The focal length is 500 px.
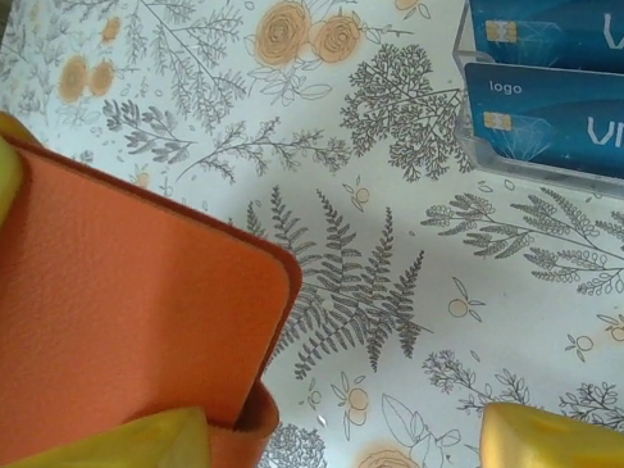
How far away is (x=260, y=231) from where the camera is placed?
288mm

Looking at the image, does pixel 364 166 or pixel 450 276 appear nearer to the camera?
pixel 450 276

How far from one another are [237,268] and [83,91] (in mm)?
373

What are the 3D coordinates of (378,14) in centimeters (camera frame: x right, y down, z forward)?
(3.5, -11.4, 26.0)

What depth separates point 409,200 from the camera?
0.780 ft

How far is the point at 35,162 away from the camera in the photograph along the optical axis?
0.314 ft

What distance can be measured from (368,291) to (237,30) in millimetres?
188

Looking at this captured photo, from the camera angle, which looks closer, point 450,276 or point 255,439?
point 255,439

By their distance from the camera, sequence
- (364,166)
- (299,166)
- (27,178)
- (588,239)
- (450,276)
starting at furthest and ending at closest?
1. (299,166)
2. (364,166)
3. (450,276)
4. (588,239)
5. (27,178)

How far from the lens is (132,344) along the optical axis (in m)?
0.101

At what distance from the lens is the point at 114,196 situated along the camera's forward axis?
0.097 metres

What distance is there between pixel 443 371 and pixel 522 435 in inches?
5.90

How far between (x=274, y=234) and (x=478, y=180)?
0.380 ft

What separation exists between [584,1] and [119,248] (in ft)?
0.488

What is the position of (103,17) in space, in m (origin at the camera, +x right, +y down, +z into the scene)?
(-0.166, -0.172, 0.406)

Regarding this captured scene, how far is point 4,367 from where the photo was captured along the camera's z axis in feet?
0.338

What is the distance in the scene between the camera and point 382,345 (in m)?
0.237

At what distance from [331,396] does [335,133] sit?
0.136 meters

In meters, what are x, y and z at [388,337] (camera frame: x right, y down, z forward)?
(0.037, 0.049, 0.235)

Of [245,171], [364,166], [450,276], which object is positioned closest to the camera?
[450,276]

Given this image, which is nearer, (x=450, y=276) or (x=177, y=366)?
(x=177, y=366)

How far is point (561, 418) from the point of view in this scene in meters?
0.080

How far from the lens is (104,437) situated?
0.079 metres
